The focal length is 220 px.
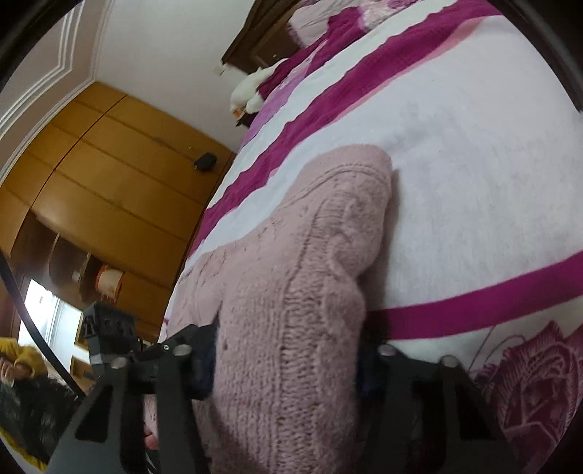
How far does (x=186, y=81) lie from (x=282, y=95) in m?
1.564

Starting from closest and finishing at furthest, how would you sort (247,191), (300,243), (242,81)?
(300,243) → (247,191) → (242,81)

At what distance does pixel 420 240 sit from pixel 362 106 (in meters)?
0.158

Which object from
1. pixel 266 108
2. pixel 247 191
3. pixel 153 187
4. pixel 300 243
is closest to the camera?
pixel 300 243

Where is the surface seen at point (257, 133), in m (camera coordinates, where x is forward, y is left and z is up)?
(0.714, 0.083, 0.411)

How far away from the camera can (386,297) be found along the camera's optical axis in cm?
8.4

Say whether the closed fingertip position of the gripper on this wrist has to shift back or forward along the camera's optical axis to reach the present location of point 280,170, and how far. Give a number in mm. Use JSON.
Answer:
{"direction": "forward", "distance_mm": 139}

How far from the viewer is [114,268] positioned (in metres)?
1.479

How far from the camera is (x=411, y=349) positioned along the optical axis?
0.210 feet

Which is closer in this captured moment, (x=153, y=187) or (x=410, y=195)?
(x=410, y=195)

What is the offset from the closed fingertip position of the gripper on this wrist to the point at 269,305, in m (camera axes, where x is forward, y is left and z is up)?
(-0.058, 0.005, 0.018)

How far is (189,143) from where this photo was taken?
1.995m

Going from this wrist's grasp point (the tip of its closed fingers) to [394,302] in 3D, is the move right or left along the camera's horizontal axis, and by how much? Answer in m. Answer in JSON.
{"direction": "right", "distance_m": 0.044}

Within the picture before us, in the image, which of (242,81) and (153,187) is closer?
(242,81)

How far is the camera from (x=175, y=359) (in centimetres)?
6.8

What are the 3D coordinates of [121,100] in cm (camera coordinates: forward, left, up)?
(155.5, 174.5, 163.0)

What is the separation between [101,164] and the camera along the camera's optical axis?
54.99 inches

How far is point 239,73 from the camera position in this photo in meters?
1.459

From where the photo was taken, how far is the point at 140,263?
1.523m

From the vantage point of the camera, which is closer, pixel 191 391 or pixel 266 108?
pixel 191 391

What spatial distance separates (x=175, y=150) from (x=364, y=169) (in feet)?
7.549

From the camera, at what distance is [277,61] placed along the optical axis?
1.201 metres

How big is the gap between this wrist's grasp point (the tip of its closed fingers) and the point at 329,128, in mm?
184

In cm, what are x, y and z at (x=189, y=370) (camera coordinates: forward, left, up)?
(6.9, 3.4, -4.5)

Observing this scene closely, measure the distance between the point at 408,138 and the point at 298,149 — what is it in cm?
15.6

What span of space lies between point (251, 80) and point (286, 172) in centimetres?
162.1

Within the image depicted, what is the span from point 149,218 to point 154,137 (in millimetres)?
878
